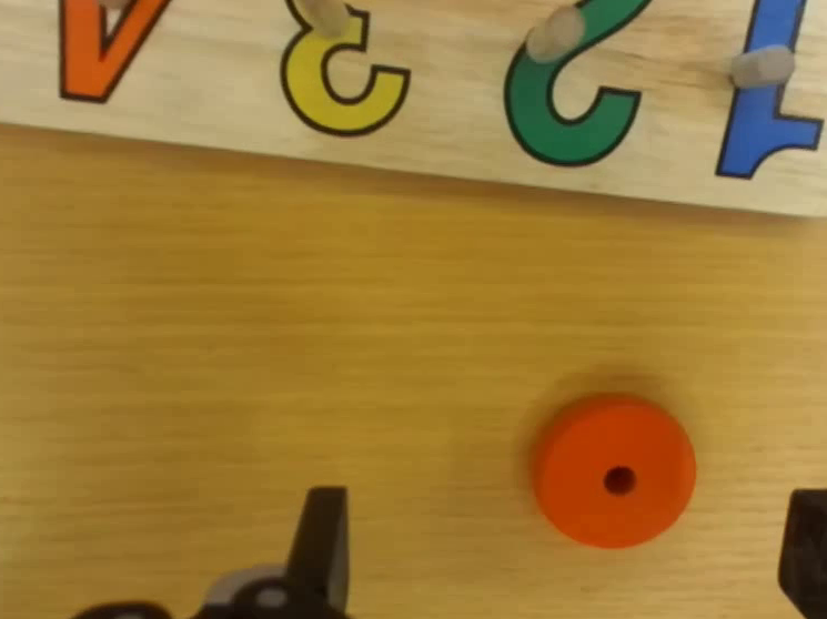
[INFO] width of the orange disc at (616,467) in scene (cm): 4
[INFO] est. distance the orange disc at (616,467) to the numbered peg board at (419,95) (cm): 9
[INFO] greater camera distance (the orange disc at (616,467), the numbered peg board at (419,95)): orange disc
